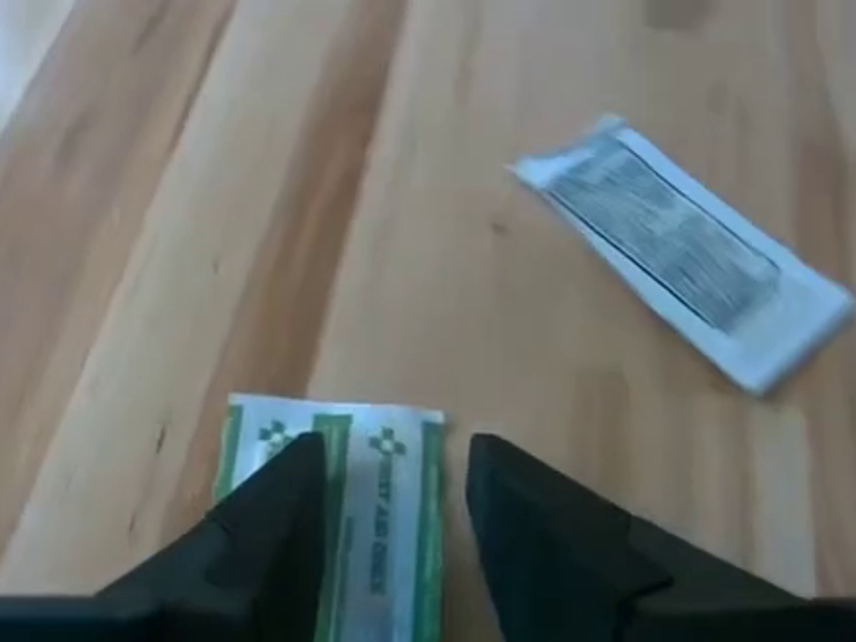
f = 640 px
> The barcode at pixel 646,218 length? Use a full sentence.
Measured along its longest side, the barcode at pixel 646,218 is about 4.1 cm.
